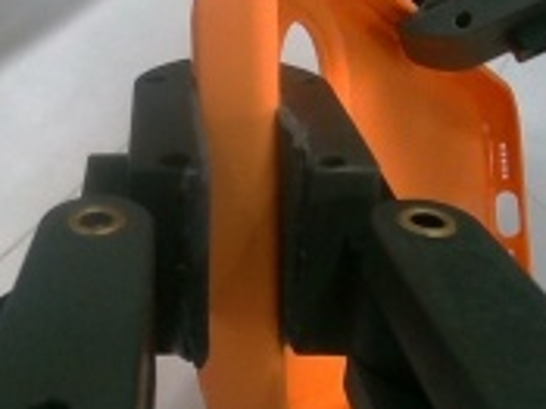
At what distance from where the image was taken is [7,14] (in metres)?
0.21

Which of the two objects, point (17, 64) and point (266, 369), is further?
point (17, 64)

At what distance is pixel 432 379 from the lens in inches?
2.54

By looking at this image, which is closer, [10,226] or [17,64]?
[10,226]

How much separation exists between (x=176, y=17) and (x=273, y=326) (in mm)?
179

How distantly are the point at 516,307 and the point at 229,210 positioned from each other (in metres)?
0.04

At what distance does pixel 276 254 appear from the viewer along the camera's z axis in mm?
90

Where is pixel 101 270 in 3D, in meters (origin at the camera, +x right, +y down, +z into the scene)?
(-0.018, 0.007, 0.068)

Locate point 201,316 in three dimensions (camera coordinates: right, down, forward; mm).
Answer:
(-9, 14, 87)

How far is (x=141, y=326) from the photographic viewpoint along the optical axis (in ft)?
0.20

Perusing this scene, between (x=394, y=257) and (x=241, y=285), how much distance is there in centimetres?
2.4

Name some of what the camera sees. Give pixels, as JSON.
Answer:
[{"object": "orange phone case", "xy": [391, 120]}]

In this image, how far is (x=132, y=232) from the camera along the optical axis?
0.07 meters

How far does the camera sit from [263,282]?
0.09 m

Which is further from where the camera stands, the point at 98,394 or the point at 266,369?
the point at 266,369

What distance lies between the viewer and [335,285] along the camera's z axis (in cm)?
8.5

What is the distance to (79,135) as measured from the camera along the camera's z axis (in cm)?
20.2

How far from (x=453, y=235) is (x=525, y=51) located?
0.07 metres
